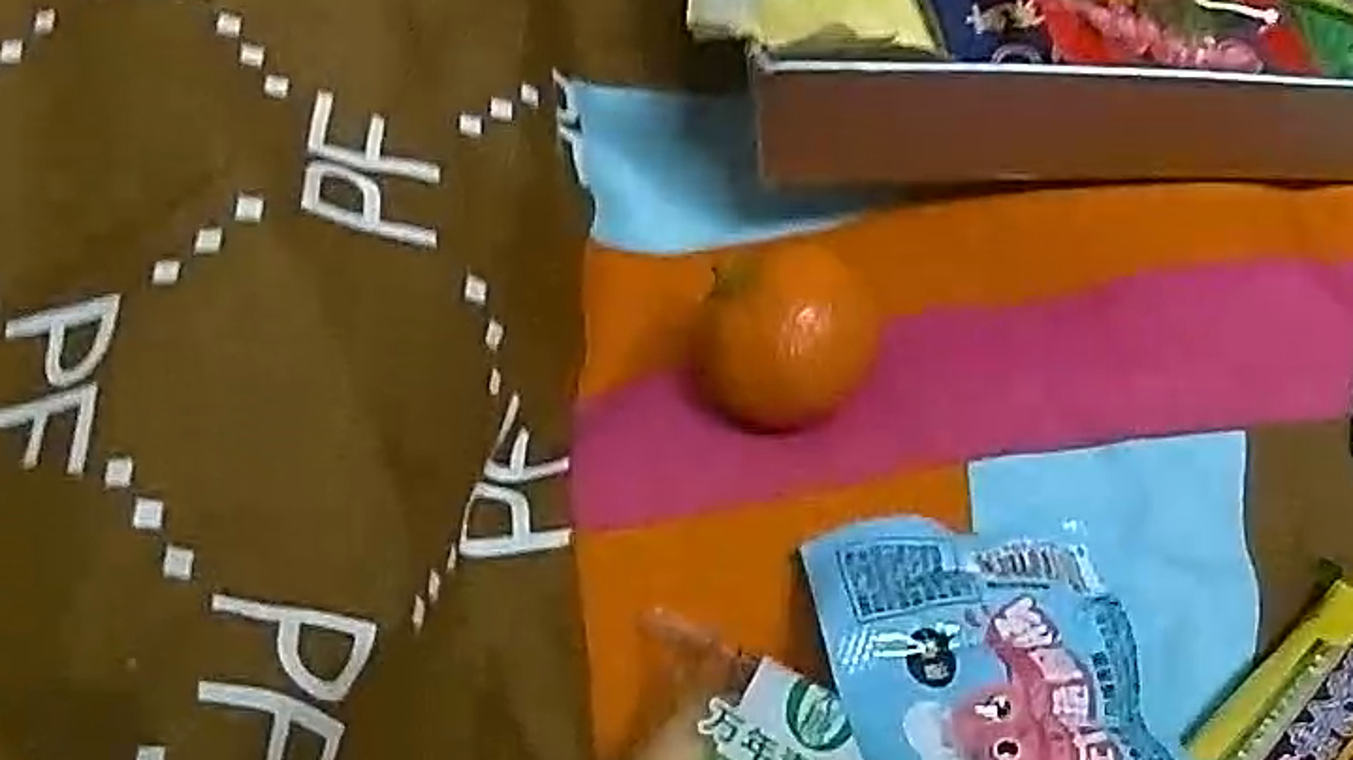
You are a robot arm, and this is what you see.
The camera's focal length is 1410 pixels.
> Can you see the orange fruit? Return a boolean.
True
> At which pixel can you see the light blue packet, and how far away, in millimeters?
(1030, 757), 223mm
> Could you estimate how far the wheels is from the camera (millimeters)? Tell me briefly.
This photo doesn't show any wheels.
